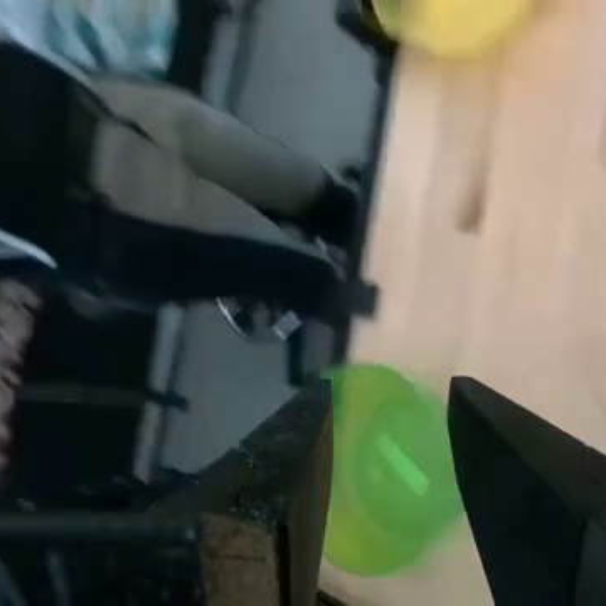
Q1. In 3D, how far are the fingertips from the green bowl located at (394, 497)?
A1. 238 mm

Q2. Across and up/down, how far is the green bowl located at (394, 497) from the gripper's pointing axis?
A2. 25 mm to the right, then 166 mm down

